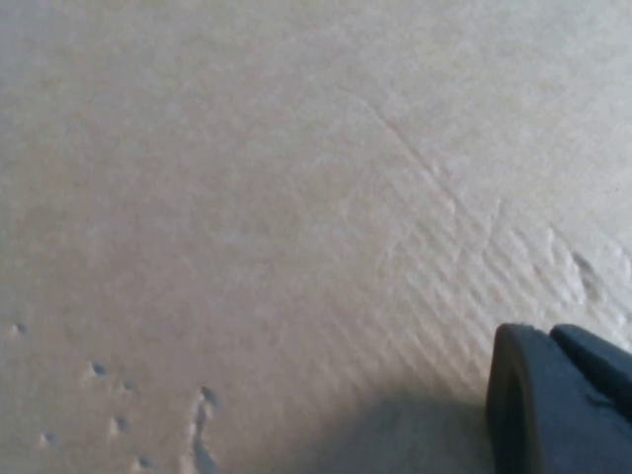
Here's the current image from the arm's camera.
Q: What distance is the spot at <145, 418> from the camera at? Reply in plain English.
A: Somewhere near 114 mm.
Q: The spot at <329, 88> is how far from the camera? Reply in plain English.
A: Around 159 mm.
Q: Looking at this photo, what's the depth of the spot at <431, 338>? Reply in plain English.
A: Roughly 129 mm.
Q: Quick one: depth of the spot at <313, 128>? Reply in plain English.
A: About 152 mm.
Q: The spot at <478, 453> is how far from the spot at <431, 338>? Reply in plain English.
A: approx 25 mm
